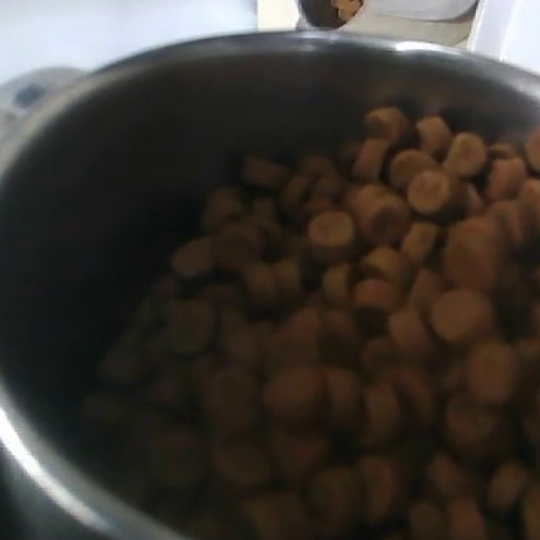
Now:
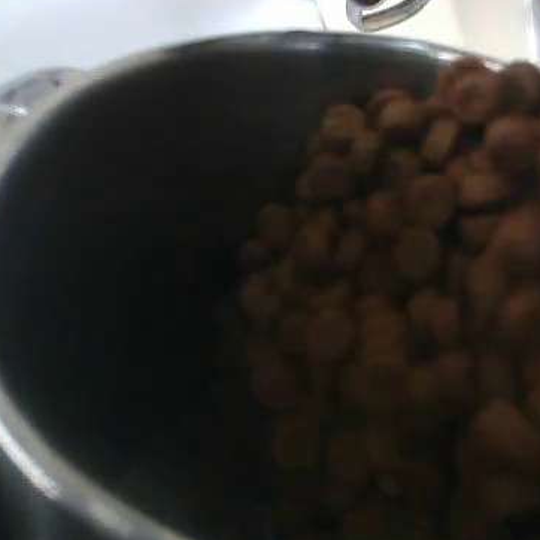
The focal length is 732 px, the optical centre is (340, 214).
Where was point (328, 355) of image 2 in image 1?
moved
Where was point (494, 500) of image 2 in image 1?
on the gripper
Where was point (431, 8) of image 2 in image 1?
hidden
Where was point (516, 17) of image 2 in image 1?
hidden
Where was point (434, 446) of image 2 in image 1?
on the gripper
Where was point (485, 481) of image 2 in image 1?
on the gripper
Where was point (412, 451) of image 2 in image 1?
on the gripper
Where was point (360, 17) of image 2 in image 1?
hidden
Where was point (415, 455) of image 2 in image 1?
on the gripper
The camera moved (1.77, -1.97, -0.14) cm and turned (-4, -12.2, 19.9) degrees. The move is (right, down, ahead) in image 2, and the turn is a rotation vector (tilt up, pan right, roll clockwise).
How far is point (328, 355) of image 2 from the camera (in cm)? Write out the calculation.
Same point in image 1: it moved, so can't triangulate
Estimated depth ~ 9.4 cm
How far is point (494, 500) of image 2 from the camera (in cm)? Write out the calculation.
Same point in image 1: it moves with the camera, so can't triangulate
Estimated depth ~ 7.1 cm
